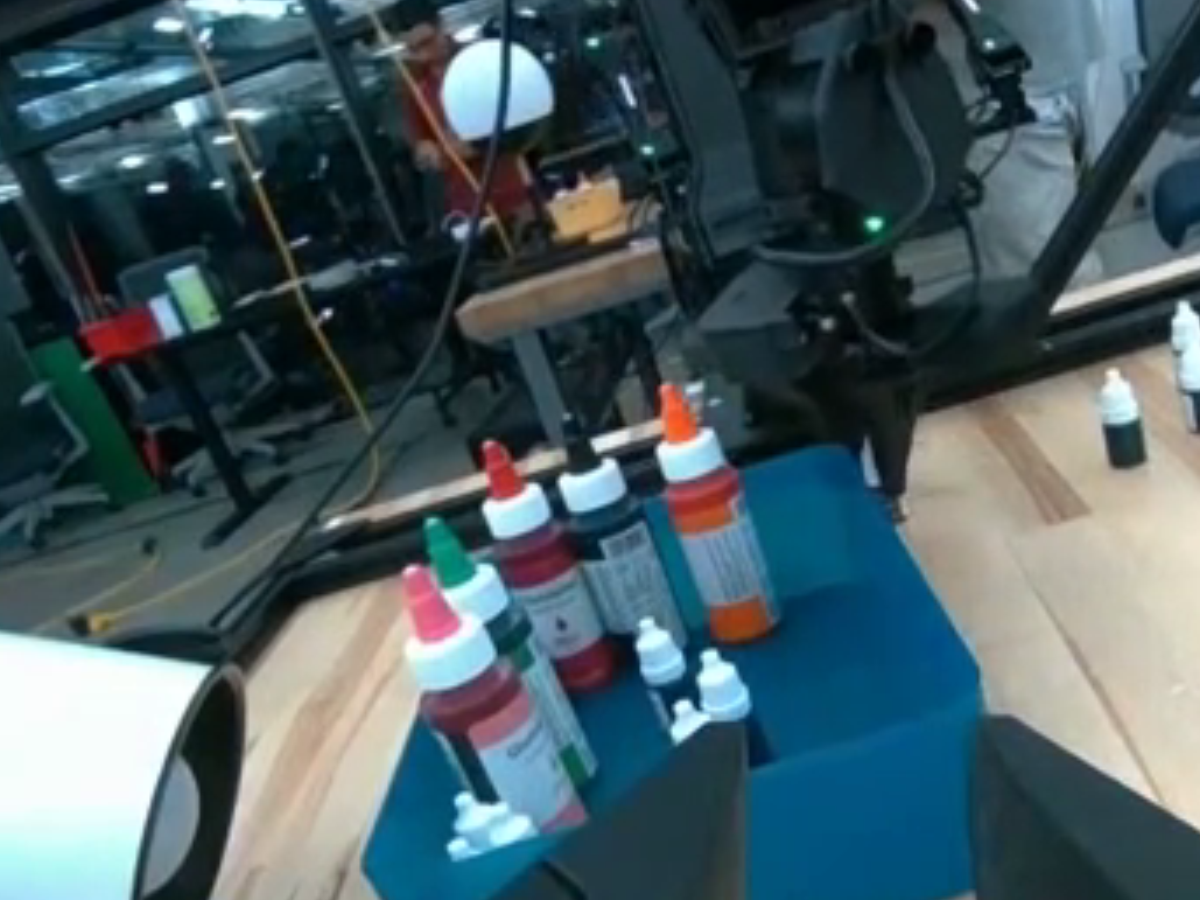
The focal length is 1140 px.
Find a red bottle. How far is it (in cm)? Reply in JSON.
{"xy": [477, 705], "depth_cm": 37.2}
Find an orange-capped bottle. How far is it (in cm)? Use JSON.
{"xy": [708, 513], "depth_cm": 48.2}
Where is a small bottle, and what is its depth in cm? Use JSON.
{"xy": [1121, 411], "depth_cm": 57.0}
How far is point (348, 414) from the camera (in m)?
3.746
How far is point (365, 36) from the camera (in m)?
3.361
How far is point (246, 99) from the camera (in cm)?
352.1
